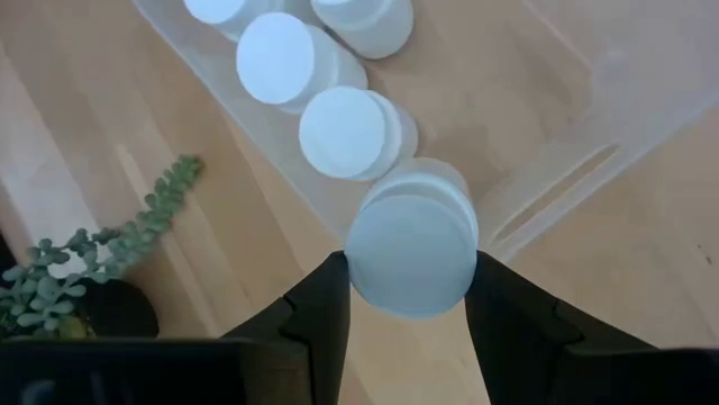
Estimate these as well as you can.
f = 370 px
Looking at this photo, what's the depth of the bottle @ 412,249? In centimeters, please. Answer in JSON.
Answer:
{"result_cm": 9.3}
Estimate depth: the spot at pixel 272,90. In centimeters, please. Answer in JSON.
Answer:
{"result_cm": 14.7}
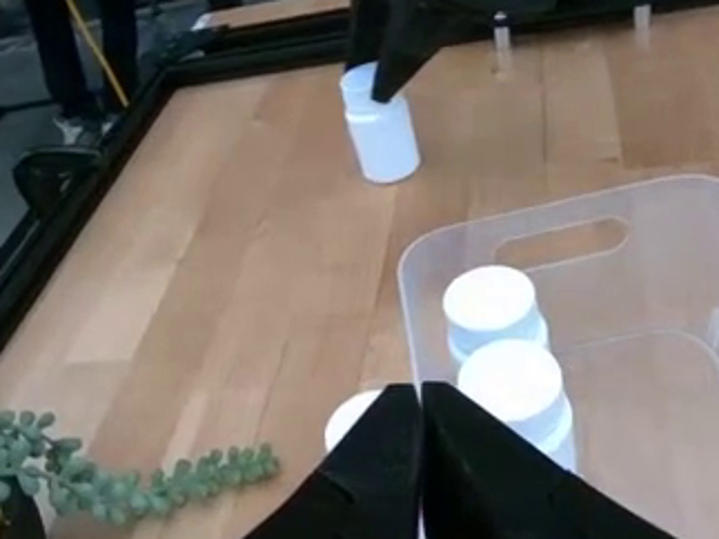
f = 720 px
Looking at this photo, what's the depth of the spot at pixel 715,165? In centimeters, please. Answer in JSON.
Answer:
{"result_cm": 42.5}
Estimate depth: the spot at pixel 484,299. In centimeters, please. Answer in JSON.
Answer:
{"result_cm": 28.1}
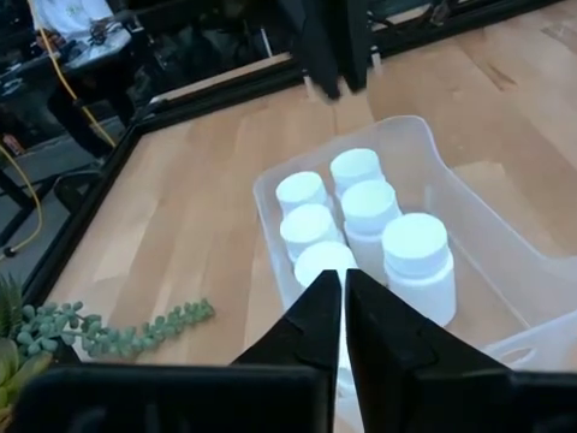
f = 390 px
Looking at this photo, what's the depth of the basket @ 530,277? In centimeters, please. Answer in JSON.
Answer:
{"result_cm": 23.0}
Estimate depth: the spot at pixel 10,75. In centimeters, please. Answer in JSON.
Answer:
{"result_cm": 191.8}
